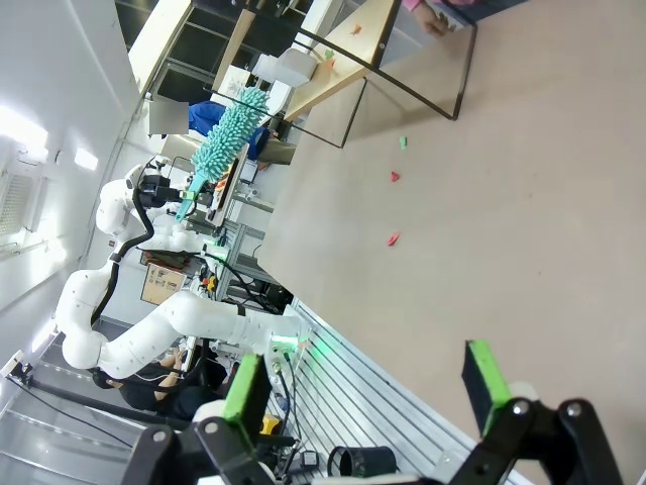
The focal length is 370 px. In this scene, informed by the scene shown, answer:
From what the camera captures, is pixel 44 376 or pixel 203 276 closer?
pixel 203 276

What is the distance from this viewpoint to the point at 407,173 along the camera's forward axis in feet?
1.880

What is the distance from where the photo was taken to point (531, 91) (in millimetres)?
371

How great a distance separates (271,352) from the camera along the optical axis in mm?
1011

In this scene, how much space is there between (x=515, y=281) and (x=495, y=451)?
1.027ft

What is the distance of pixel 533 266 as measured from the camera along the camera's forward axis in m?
0.324

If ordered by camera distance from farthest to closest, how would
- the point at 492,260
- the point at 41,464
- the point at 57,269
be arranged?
the point at 57,269 → the point at 41,464 → the point at 492,260

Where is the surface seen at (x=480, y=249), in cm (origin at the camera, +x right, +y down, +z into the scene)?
(19.0, -0.5, 39.6)

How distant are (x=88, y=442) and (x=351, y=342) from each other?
12.072 feet

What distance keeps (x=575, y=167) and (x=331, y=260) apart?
0.492 m

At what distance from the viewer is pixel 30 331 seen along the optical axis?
3.517 meters

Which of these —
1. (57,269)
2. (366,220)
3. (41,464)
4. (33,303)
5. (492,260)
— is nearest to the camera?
(492,260)

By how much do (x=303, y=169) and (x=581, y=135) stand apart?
80.8 centimetres

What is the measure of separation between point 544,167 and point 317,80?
0.429 m

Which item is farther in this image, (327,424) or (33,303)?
(33,303)

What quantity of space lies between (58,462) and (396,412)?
3.484 metres

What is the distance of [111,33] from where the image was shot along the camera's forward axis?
8.926 ft

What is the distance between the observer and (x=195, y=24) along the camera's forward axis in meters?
4.078

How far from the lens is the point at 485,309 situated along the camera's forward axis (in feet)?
1.201

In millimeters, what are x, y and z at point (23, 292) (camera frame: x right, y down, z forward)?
(-3153, 419, 3050)

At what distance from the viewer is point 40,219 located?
298.9 cm

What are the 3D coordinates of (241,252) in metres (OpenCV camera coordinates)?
(-0.531, -0.011, 2.575)

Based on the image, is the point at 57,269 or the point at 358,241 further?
the point at 57,269
